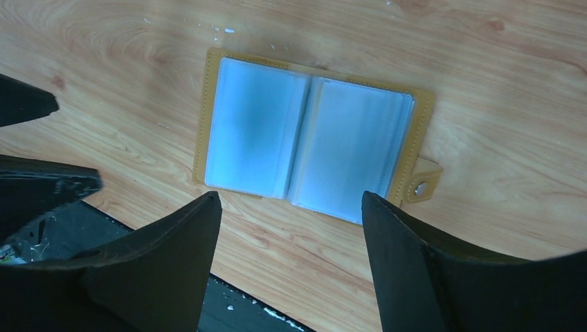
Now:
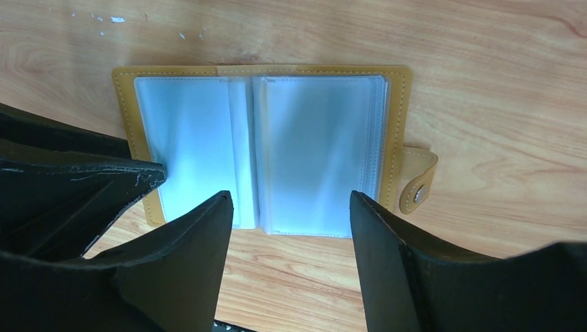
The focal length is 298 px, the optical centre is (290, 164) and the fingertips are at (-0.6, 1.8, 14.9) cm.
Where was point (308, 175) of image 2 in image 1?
[339, 163]
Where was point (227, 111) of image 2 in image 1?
[286, 100]
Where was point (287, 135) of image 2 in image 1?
[327, 128]
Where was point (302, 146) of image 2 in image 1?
[337, 138]
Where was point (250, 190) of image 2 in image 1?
[287, 167]
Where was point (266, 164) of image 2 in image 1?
[305, 148]
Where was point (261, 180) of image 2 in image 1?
[298, 160]
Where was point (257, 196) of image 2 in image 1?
[291, 173]
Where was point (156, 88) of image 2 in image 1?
[237, 70]
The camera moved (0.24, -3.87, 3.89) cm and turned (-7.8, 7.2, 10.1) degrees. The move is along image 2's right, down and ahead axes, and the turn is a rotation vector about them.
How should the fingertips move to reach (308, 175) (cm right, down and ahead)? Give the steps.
Same point in image 1: (339, 163)
Lens distortion: small
Corrected for the turn = (339, 163) rotated by (7.8, -7.2, -10.1) degrees = (297, 117)
Parallax in y = 117 − 175 = -58 px
Pixels from centre = 117 − 164 = -47 px
Depth = (focal length × move down − pixels from centre × move ahead) / parallax = (298 × (-3.87) − (-47) × 3.89) / (-58) = (-1153.26 − (-182.83)) / (-58) = -970.43 / (-58) = 16.7 cm
Right of the camera = (x − centre x) × depth / focal length = (308 − 290) × 16.7 / 298 = 1.0 cm
Down from the camera = (y − centre y) × depth / focal length = (175 − 164) × 16.7 / 298 = 0.6 cm
From the fingertips = (right, down, depth) − fingertips = (1.0, 0.6, 16.7) − (-0.6, 1.8, 14.9) = (1.6, -1.2, 1.8) cm
Between the fingers? no
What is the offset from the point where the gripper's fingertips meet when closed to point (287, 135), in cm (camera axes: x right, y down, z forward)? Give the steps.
Same point in image 1: (327, 128)
Lens distortion: small
Corrected for the turn = (327, 128) rotated by (7.8, -7.2, -10.1) degrees = (279, 84)
Parallax in y = 84 − 135 = -51 px
Pixels from centre = 84 − 164 = -80 px
Depth = (focal length × move down − pixels from centre × move ahead) / parallax = (298 × (-3.87) − (-80) × 3.89) / (-51) = (-1153.26 − (-311.2)) / (-51) = -842.06 / (-51) = 16.5 cm
Right of the camera = (x − centre x) × depth / focal length = (287 − 290) × 16.5 / 298 = -0.2 cm
Down from the camera = (y − centre y) × depth / focal length = (135 − 164) × 16.5 / 298 = -1.6 cm
From the fingertips = (right, down, depth) − fingertips = (-0.2, -1.6, 16.5) − (-0.6, 1.8, 14.9) = (0.4, -3.4, 1.6) cm
Between the fingers? no
